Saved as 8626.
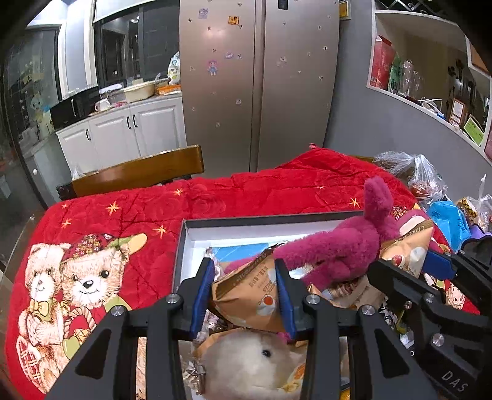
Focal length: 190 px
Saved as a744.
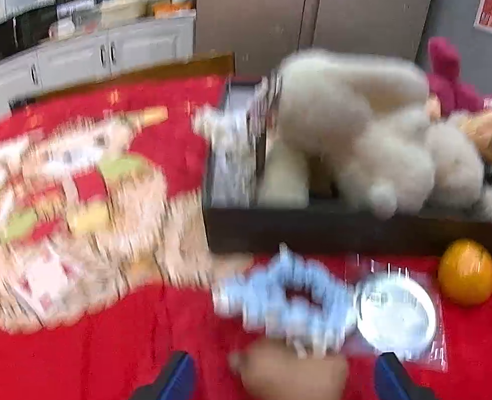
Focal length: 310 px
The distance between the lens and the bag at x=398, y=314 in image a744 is 0.140 meters.
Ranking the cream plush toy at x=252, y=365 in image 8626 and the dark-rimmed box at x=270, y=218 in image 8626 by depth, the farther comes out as the dark-rimmed box.
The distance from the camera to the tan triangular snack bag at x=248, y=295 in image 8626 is 0.079 meters.
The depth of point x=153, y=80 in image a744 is 0.544 meters.
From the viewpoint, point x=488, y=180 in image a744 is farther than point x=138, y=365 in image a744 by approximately 0.060 meters.
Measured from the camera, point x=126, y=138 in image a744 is 0.288 meters away.
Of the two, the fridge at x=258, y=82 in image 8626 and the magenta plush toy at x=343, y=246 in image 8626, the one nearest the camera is the magenta plush toy.
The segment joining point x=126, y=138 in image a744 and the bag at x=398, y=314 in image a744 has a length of 0.276 meters.
